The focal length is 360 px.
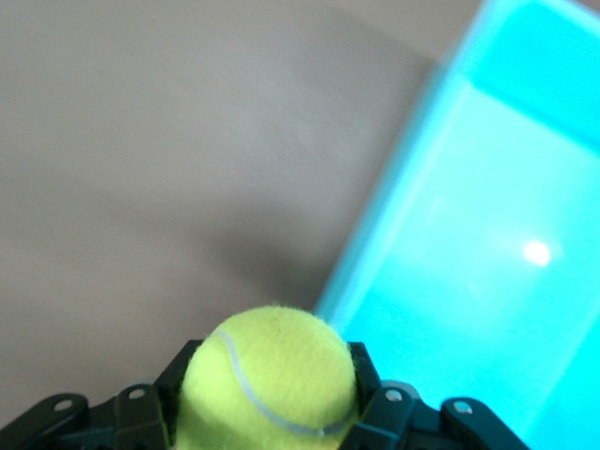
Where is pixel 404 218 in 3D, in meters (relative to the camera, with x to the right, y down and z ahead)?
(0.084, -0.006, 0.297)

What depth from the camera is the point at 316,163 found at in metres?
0.289

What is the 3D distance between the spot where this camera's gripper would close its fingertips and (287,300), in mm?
137

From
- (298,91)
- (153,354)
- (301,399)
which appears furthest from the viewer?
(153,354)

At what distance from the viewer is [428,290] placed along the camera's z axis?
30.5 centimetres

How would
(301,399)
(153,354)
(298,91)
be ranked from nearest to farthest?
(301,399), (298,91), (153,354)

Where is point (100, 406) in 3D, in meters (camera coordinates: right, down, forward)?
(-0.064, 0.058, 0.115)

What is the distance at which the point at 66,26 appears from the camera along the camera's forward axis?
0.886ft

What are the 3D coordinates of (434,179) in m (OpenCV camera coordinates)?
(0.107, -0.038, 0.294)

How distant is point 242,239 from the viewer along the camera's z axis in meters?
0.294

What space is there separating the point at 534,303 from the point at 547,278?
0.023 metres

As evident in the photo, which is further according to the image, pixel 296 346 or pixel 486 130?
pixel 486 130

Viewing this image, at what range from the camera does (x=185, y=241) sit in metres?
0.292

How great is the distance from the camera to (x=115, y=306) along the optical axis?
0.974 feet

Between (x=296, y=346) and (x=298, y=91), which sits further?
(x=298, y=91)

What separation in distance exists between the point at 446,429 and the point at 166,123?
0.269m

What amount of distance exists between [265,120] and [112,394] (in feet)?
0.863

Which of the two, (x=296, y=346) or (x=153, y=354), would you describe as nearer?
(x=296, y=346)

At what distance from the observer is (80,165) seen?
0.282 metres

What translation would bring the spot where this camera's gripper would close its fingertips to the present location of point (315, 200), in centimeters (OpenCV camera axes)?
(2.1, -8.1, 12.8)

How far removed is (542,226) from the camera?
302mm

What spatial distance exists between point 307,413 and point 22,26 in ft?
1.097

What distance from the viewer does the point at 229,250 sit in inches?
11.60

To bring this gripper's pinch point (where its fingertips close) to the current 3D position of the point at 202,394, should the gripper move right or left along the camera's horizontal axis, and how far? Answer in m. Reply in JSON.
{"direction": "left", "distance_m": 0.021}

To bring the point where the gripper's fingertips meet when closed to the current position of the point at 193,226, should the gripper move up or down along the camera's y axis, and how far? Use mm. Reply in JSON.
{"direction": "up", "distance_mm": 60}

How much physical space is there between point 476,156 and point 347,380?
23.7 cm

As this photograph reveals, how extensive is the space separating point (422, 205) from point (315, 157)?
9.6cm
